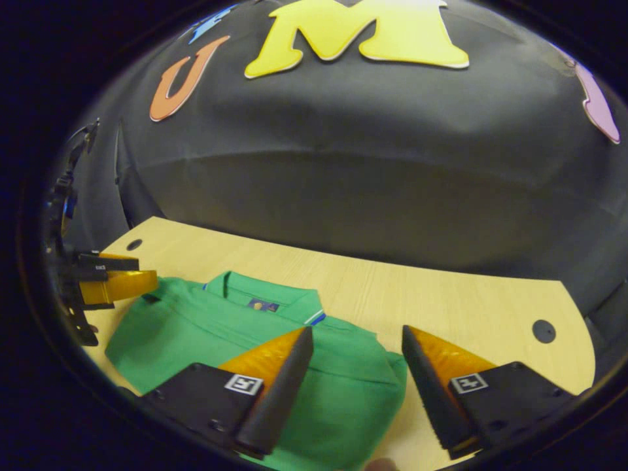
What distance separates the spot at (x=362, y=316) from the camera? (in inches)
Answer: The spot at (x=362, y=316) sits about 9.2 in away.
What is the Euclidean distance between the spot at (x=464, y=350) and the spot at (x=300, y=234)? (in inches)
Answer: Best guess: 12.7 in.
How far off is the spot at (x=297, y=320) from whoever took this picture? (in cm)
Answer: The depth is 22.9 cm.
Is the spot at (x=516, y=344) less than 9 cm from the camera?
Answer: nope
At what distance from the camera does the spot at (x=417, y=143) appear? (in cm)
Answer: Somewhere near 21.7 cm.
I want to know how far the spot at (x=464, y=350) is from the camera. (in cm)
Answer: Around 7.9 cm.
